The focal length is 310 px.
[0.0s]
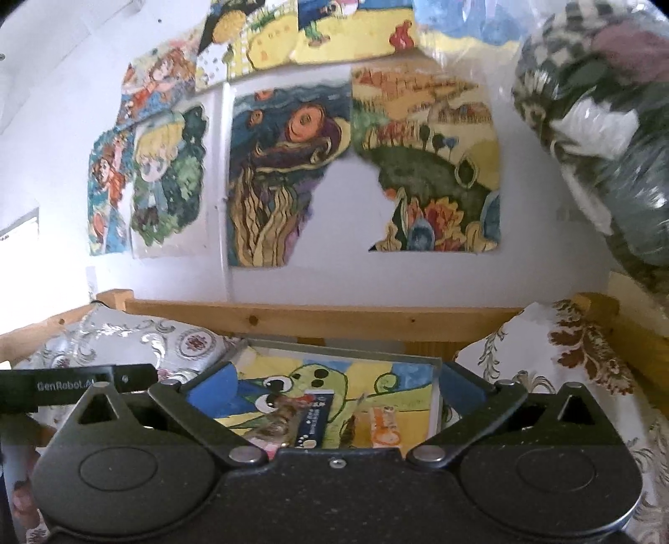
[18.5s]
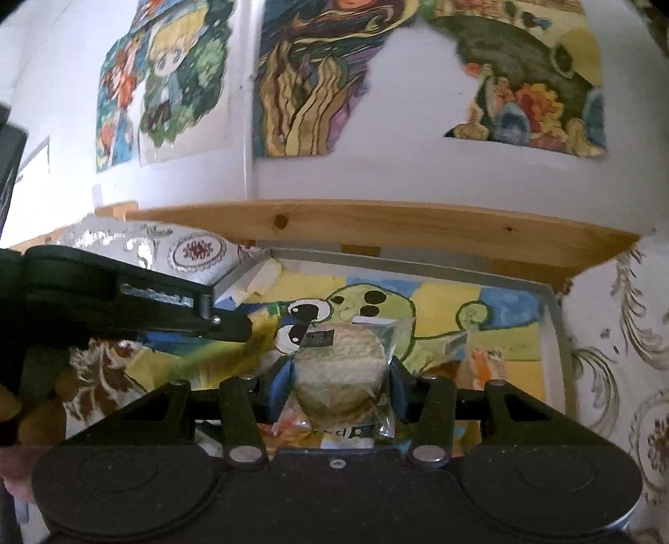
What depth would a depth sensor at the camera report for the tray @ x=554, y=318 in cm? 24
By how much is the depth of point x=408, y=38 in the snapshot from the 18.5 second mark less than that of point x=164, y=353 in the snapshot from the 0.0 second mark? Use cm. 14
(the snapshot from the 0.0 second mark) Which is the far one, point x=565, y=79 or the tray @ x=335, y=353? tray @ x=335, y=353
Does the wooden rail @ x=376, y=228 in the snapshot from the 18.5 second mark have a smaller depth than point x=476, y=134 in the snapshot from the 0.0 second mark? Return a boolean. True
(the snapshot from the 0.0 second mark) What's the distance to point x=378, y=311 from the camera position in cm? 51
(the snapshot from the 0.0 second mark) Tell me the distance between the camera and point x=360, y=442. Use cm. 33
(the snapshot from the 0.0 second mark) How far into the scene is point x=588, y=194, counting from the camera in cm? 30
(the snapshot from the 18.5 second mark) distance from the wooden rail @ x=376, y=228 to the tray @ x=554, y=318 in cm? 22
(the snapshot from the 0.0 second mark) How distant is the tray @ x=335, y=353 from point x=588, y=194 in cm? 46
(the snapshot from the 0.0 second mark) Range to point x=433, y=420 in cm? 37
